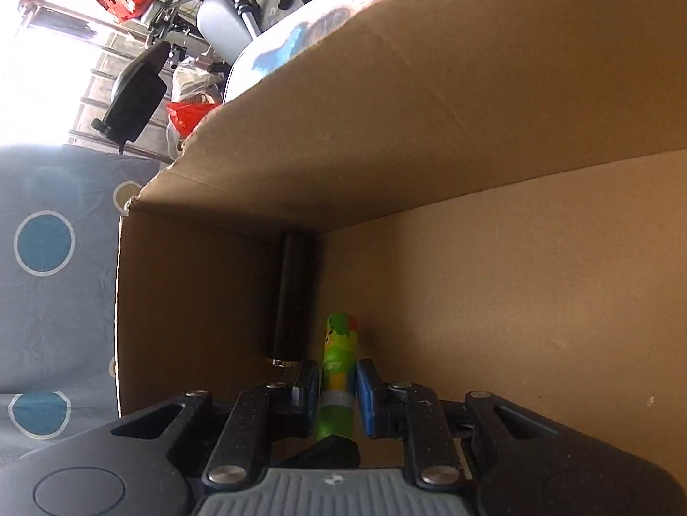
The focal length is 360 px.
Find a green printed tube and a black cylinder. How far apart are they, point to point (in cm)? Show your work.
Green printed tube: at (338, 364), depth ≈ 15.1 cm
Black cylinder: at (293, 298), depth ≈ 22.2 cm
Gap in the image plane ≈ 3.7 cm
Depth gap = 22.2 - 15.1 = 7.1 cm
Distance = √(gap in the image plane² + depth gap²) = √(3.7² + 7.1²) = 8.0 cm
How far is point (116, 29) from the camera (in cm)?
110.0
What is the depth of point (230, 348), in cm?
20.6
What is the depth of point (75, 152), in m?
0.992
